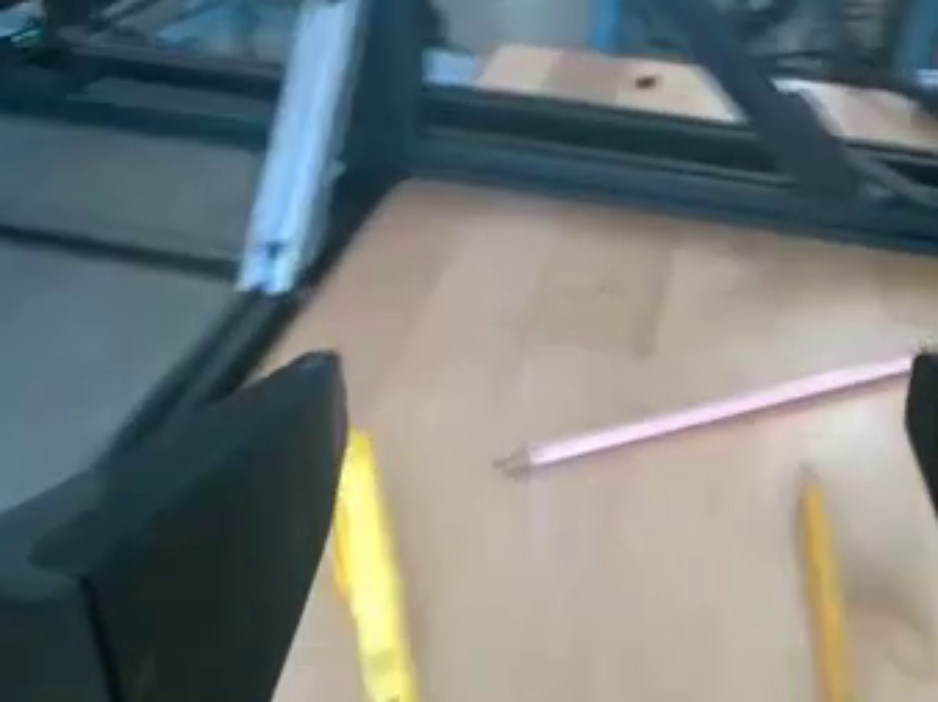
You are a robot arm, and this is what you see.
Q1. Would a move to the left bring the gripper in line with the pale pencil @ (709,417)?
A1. Nope

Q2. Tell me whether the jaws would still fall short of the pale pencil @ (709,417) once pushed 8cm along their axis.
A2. Yep

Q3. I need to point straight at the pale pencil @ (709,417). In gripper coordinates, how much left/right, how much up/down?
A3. Right: 4.5cm; down: 11.2cm

